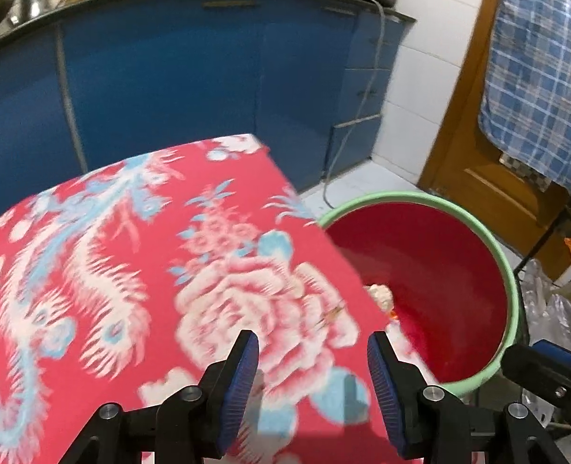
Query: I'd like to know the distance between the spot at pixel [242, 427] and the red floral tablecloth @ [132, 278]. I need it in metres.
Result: About 0.137 m
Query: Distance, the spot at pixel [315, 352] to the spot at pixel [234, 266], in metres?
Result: About 0.088 m
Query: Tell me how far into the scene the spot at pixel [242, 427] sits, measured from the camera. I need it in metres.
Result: About 0.135 m
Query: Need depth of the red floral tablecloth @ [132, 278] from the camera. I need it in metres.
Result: About 0.202 m
